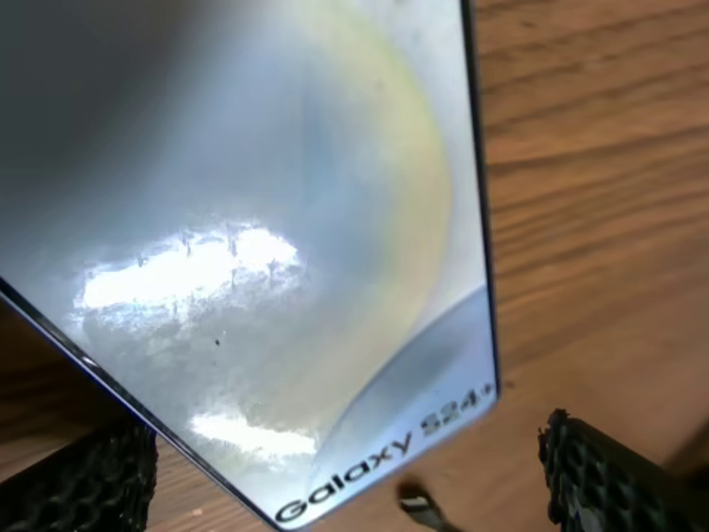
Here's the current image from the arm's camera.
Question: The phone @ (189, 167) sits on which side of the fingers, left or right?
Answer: left

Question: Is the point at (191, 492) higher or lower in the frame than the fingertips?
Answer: lower

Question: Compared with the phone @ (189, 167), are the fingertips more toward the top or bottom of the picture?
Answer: bottom

